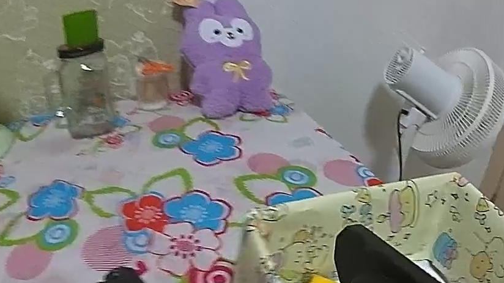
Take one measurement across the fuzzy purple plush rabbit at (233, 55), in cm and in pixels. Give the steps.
Actual size ≈ 11.6 cm
Edges: (191, 65), (261, 49)
Apparent size = √((261 - 191)² + (65 - 49)²) = 72 px
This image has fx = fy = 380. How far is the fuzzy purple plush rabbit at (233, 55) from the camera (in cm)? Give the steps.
Distance = focal length · actual size / apparent size = 380 · 11.6 / 72 = 61.2 cm
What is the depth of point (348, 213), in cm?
26.2
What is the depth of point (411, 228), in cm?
29.4
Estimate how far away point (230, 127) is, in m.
0.564
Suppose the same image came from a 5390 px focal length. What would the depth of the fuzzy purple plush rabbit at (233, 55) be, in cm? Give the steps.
Distance = focal length · actual size / apparent size = 5390 · 11.6 / 72 = 868.4 cm
